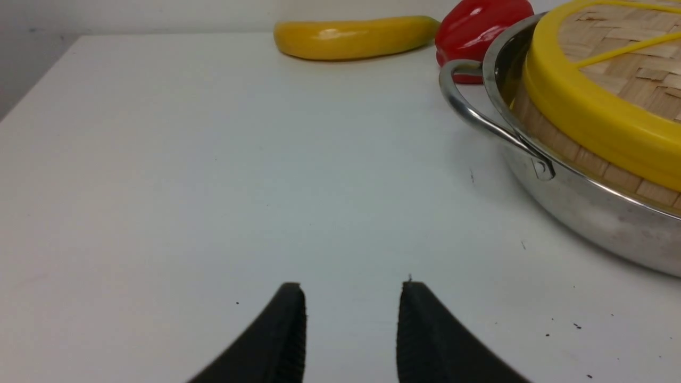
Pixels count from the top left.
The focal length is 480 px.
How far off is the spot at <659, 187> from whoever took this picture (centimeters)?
About 24.3 cm
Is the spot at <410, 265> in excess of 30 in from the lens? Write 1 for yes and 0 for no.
0
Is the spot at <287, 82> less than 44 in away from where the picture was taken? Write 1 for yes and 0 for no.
1
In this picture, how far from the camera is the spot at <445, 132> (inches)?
About 16.0 in
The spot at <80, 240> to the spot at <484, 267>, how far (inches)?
About 10.3 in
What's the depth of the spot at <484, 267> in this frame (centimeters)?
About 30.1 cm
